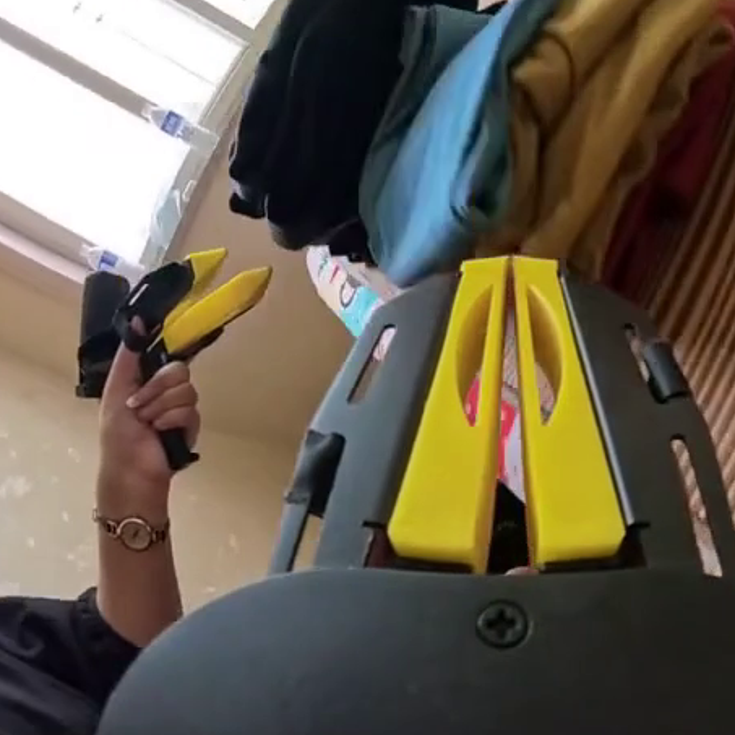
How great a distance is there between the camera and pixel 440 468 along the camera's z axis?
0.074 meters

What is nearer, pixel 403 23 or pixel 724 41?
pixel 724 41

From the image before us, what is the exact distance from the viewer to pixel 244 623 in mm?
56

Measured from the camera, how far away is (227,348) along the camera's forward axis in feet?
5.286

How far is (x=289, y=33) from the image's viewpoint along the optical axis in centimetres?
36.4

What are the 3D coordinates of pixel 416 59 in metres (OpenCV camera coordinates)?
(0.029, -0.264, 0.333)

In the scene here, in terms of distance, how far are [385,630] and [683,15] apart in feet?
0.995

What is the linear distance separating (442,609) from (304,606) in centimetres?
1.7

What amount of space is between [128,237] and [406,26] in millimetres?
1362

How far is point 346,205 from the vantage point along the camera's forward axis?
43.3 centimetres

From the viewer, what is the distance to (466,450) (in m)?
0.074

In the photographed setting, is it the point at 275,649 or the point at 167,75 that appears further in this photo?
the point at 167,75

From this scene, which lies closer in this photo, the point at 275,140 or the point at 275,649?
the point at 275,649

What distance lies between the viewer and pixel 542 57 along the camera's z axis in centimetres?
18.7

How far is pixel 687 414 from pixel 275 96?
0.434 metres

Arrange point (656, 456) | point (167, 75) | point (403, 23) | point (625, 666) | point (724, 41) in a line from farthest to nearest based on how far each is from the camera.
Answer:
point (167, 75)
point (403, 23)
point (724, 41)
point (656, 456)
point (625, 666)

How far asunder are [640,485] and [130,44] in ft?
5.814

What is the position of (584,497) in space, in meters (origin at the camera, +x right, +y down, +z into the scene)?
(0.032, 0.021, 0.064)

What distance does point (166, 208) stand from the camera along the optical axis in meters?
1.368

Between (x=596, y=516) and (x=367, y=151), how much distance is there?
15.64 inches

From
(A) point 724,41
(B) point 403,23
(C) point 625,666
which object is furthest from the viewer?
(B) point 403,23

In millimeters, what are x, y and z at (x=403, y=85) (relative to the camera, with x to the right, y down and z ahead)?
(20, -245, 349)

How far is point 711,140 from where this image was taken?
0.219 m
